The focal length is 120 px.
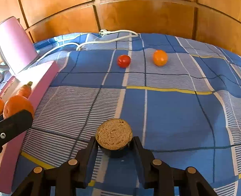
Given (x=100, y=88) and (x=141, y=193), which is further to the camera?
(x=100, y=88)

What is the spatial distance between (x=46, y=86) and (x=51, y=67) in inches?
2.01

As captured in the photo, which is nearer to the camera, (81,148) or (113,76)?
(81,148)

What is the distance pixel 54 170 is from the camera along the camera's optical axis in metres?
0.063

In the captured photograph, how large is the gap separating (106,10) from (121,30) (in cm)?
10.7

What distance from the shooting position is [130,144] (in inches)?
4.20

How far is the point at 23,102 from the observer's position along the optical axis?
0.088 m

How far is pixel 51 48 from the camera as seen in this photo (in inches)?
17.65

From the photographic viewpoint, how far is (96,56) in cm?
28.3

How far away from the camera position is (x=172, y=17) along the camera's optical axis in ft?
1.115

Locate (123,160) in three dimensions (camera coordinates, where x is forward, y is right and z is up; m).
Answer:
(0.112, 0.003, -0.064)

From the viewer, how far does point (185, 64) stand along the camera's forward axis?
0.237 meters

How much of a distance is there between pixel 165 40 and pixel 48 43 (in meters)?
0.496

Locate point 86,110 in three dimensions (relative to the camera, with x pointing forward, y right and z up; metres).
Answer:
(0.170, -0.050, -0.018)

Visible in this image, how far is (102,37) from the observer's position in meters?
0.380

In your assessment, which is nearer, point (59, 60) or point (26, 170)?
point (26, 170)

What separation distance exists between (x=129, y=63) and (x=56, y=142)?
20.0 centimetres
